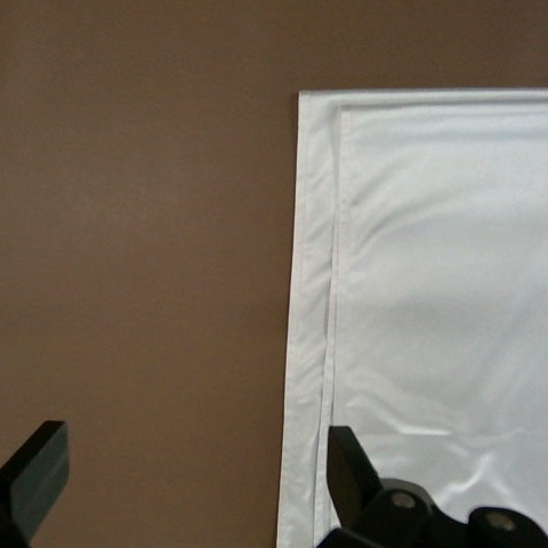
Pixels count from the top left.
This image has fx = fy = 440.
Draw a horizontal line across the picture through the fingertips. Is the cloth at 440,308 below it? no
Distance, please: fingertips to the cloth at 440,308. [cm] 38.9 centimetres
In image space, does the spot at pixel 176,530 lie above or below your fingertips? below
